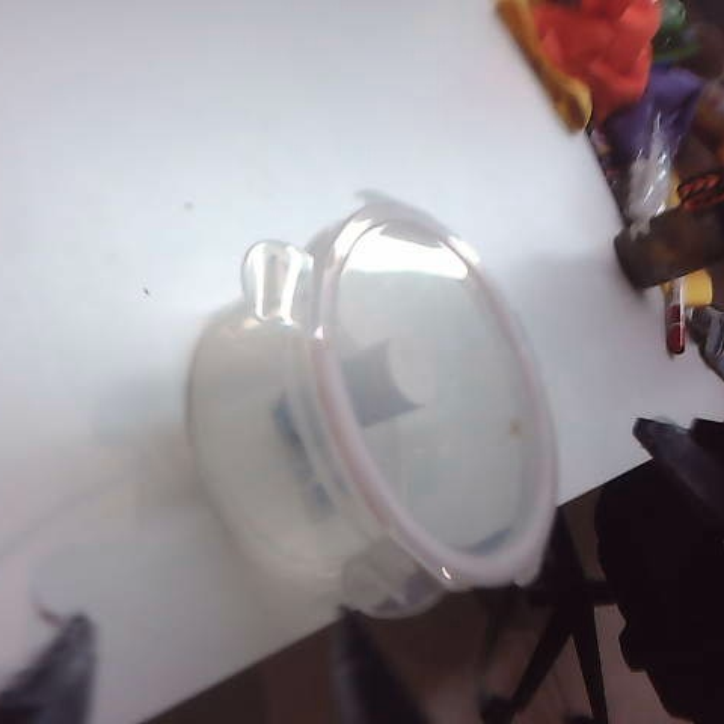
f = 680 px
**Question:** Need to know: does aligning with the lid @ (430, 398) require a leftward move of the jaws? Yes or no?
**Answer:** no

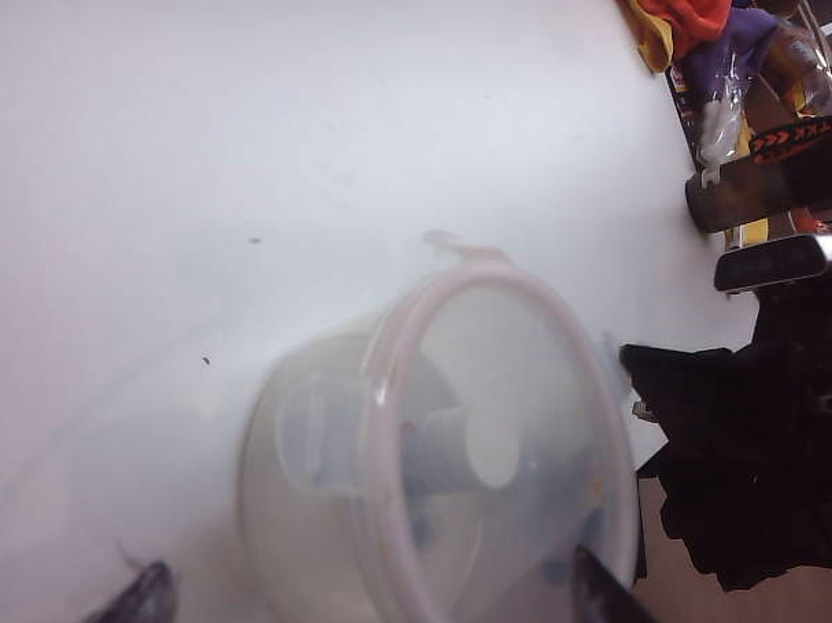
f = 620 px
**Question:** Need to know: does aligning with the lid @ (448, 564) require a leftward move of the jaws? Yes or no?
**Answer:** no

